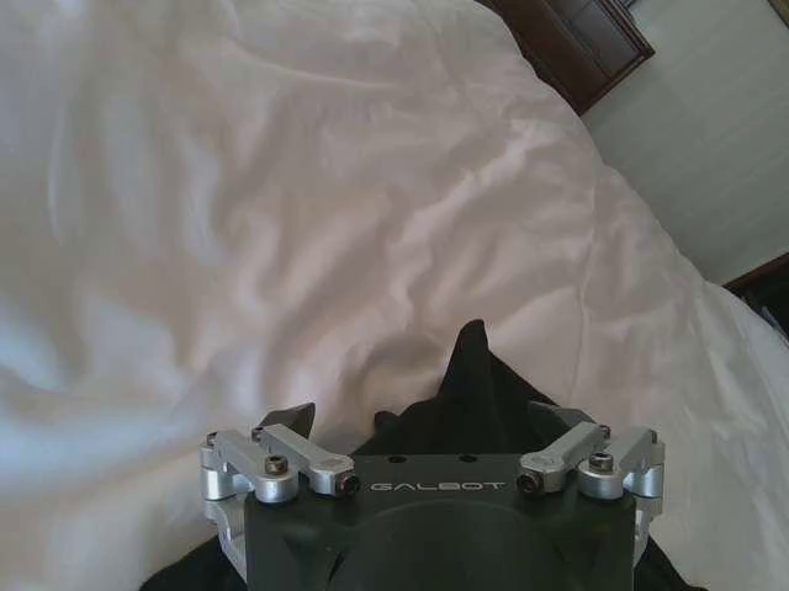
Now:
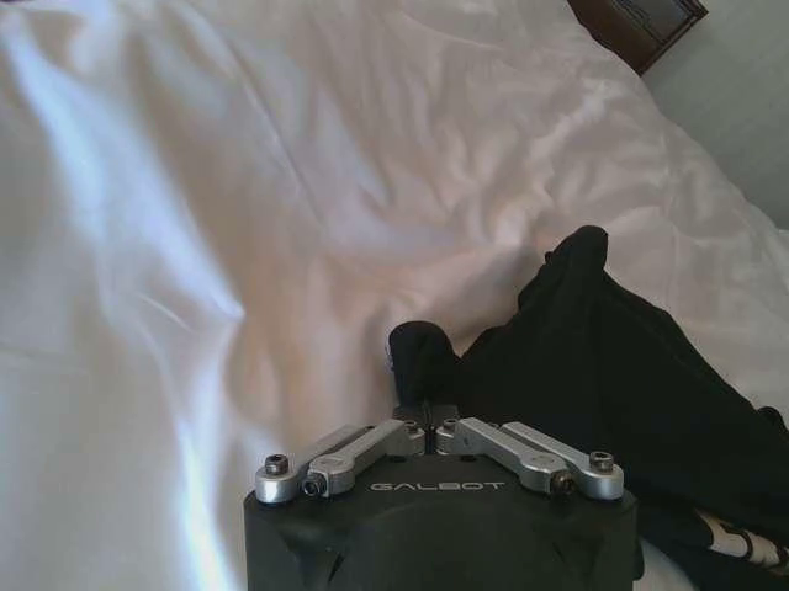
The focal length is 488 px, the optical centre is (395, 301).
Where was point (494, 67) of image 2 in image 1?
[376, 113]
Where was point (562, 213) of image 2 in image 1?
[430, 321]
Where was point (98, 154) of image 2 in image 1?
out of view
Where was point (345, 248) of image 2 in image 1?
out of view
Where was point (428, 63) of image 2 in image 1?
[247, 115]
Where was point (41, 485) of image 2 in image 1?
out of view
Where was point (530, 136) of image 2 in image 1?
[410, 206]
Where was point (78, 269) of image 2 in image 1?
out of view
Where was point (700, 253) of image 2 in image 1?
[616, 345]
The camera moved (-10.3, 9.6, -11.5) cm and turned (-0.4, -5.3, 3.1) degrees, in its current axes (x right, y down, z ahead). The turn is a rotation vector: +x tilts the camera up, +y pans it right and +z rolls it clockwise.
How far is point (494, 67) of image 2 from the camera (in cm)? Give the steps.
Same point in image 1: (376, 113)
Lens distortion: small
With the camera's turn undone = (376, 113) rotated by (0.4, 5.3, -3.1) degrees = (411, 109)
Parallax in x = 411 - 494 = -83 px
Pixels from centre = 411 - 395 = 16 px
Depth = (focal length × move right - pixels from centre × move ahead) / parallax = (488 × (-10.3) - 16 × (-11.5)) / (-83) = (-5026.4 - (-184)) / (-83) = -4842.4 / (-83) = 58.3 cm
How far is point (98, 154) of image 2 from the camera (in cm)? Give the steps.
Same point in image 1: out of view, so can't triangulate
Depth by eye ≈ 17.9 cm
